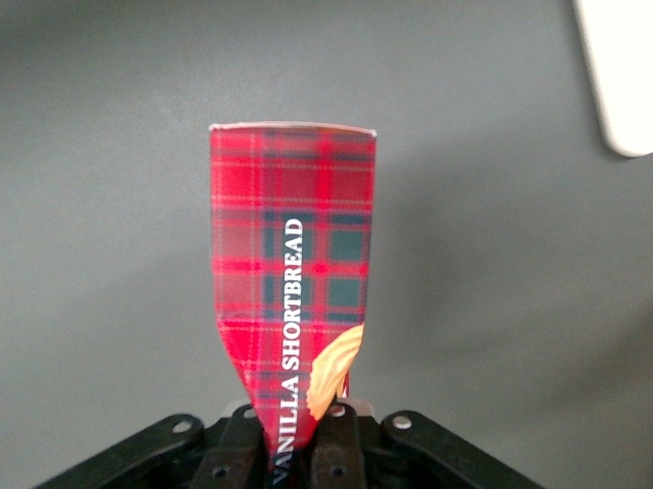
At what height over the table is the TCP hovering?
approx. 9.8 inches
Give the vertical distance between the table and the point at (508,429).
approx. 0.0 inches
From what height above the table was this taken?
approx. 15.6 inches
